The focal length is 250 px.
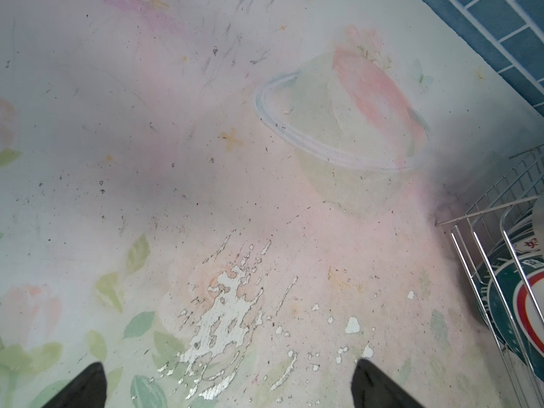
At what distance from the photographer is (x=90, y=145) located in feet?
0.607

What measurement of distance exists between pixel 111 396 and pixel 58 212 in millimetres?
139

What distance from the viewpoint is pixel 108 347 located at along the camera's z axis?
16.9 centimetres

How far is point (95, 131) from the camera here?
0.618 feet

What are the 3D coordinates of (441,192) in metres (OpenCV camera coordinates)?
(0.231, -0.012, 0.405)

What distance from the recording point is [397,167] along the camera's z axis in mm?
366

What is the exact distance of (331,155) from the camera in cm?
31.2

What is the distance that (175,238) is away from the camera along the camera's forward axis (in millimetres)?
208

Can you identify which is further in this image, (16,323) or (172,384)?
(172,384)

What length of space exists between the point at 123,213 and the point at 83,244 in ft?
0.122

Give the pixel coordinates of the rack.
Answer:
(485,253)

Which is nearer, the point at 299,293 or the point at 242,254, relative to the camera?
the point at 242,254

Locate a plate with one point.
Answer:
[539, 331]

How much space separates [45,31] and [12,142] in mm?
89

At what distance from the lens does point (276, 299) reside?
249 millimetres

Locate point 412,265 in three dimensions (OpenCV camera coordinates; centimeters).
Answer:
(17.4, 7.6, 35.4)

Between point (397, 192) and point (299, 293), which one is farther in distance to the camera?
point (397, 192)

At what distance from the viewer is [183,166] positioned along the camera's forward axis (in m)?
0.221

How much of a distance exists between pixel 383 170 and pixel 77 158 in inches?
13.32
